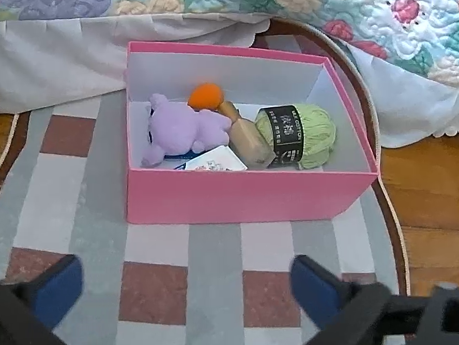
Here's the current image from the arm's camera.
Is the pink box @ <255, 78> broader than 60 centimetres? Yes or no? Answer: No
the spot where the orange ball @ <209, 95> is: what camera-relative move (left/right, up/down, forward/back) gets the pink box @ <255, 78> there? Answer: Left: 6.6 centimetres, down: 2.8 centimetres, back: 1.6 centimetres
